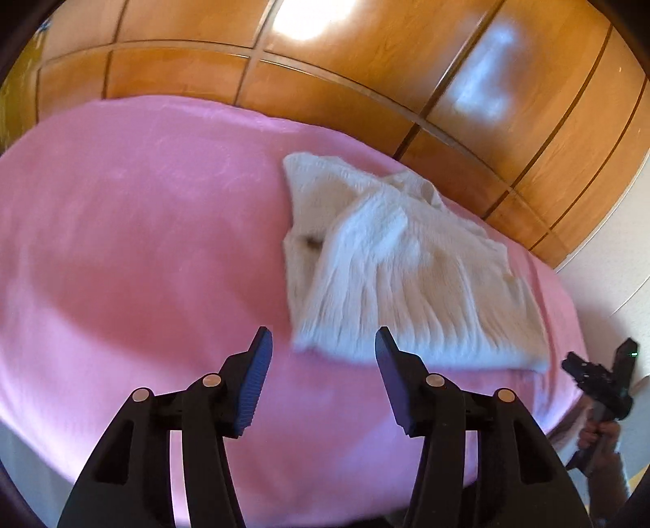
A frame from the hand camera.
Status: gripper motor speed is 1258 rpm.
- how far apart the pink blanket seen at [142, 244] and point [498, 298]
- 45.0 centimeters.
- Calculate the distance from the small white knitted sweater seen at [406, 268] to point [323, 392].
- 15.9 centimeters.
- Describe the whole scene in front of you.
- A white knitted item lies on a surface covered with smooth pink fabric, with glossy brown wooden panels behind it. Two black gripper jaws reach in from the bottom of the view. At the right, a hand holds a black device.
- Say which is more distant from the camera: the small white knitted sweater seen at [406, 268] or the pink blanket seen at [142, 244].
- The small white knitted sweater.
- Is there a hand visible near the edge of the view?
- Yes, a hand holding a black device is visible at the right side.
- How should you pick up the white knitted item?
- Pinch a raised fold gently and lift slowly, so the knit doesn't snag or stretch and the pink fabric beneath isn't caught.
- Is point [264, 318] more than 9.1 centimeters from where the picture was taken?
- Yes.
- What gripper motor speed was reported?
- The reported gripper motor speed is 1258 rpm.
